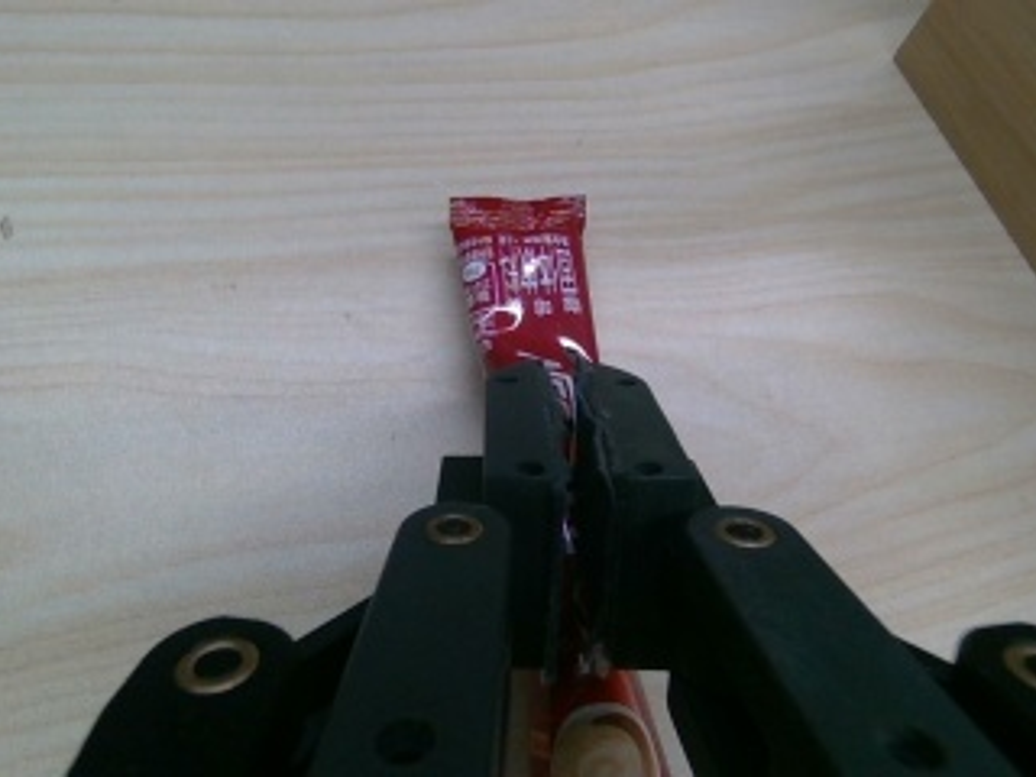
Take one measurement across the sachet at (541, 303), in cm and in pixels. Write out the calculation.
Actual size ≈ 2.1 cm
Opposite edges: (468, 309), (590, 299)
Apparent size = √((590 - 468)² + (309 - 299)²) = 122 px
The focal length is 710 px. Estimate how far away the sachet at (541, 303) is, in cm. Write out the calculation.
Distance from the camera = focal length × actual size / apparent size = 710 × 2.1 / 122 = 12.2 cm
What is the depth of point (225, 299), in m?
0.136
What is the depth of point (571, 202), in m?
0.130
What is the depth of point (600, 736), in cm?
8.3
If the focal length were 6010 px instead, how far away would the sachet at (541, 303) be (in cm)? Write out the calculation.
Distance from the camera = focal length × actual size / apparent size = 6010 × 2.1 / 122 = 103.5 cm
